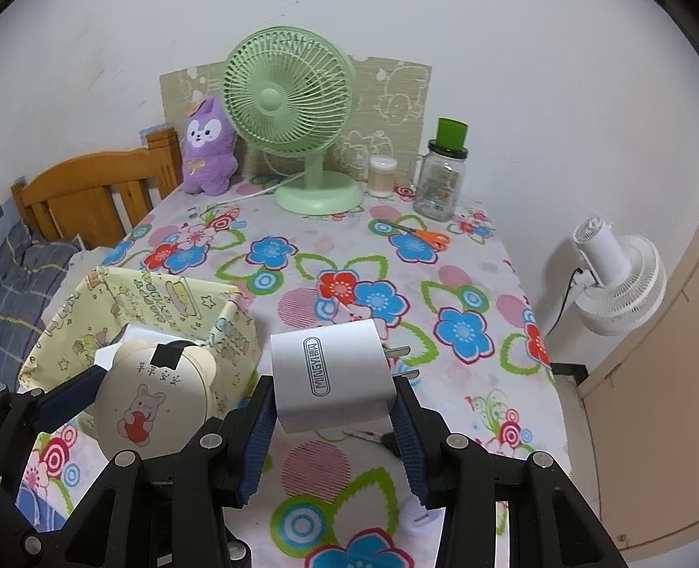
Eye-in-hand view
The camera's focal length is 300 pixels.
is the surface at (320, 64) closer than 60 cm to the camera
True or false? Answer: True
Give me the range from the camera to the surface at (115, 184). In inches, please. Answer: ~24.2 in
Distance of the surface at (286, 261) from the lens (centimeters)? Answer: ~41.1 cm
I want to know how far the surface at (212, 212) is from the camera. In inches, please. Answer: ~20.2 in
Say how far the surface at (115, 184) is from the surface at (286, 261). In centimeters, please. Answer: ~65.7 cm
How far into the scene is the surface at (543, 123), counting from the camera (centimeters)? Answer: ~47.9 cm
